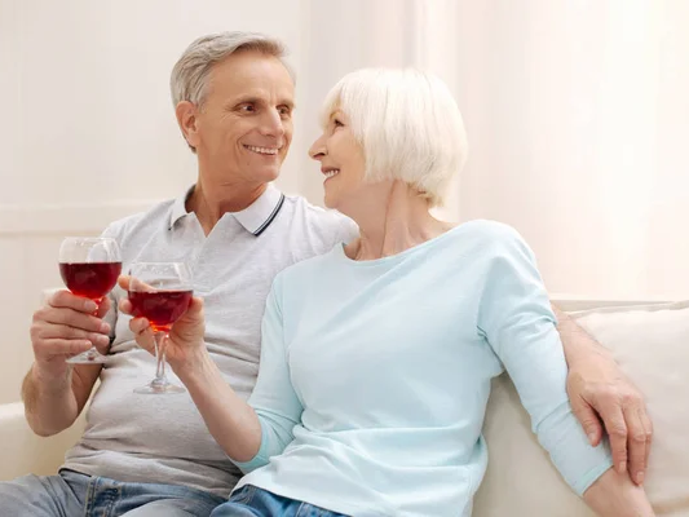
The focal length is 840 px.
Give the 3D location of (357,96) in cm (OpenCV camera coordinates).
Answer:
(2, -30, 157)

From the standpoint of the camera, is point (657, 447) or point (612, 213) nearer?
point (657, 447)

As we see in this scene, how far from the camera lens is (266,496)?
4.47ft

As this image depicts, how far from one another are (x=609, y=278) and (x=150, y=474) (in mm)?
1139

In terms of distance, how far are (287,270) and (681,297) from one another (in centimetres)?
79

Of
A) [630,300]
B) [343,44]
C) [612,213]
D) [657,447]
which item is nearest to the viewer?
[657,447]

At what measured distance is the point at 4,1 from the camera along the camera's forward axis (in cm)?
324

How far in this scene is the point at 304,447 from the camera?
4.64ft

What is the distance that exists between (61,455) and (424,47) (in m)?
1.40

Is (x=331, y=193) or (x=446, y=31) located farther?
(x=446, y=31)

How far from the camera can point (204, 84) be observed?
192 centimetres

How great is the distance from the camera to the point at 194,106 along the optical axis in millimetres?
1948

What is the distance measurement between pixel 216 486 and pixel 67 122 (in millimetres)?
1923

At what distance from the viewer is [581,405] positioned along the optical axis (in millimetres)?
1274

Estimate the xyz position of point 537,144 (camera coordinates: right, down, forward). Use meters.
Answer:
(0.48, -0.29, 2.10)

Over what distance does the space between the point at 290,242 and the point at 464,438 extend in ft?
2.02

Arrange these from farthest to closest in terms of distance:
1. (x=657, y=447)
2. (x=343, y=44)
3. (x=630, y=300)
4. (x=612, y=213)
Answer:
(x=343, y=44) > (x=612, y=213) > (x=630, y=300) > (x=657, y=447)

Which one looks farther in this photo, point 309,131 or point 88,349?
point 309,131

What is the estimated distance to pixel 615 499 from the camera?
1.25 meters

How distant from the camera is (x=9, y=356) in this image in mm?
3305

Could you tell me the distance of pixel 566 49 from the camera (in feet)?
6.69

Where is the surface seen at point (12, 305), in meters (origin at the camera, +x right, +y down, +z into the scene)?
(-1.29, 0.18, 3.29)

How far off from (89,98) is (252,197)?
143 cm
